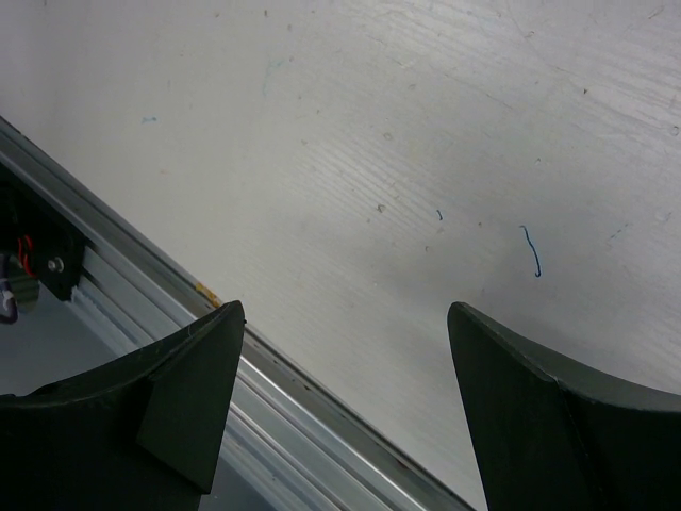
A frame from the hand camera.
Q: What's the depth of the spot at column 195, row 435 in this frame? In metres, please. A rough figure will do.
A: Approx. 0.10 metres
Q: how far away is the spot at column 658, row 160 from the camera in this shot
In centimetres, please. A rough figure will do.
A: Approx. 15 centimetres
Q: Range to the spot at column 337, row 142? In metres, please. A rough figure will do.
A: Approx. 0.22 metres
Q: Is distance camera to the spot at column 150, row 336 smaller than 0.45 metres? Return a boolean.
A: True
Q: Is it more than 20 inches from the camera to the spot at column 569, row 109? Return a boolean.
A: False
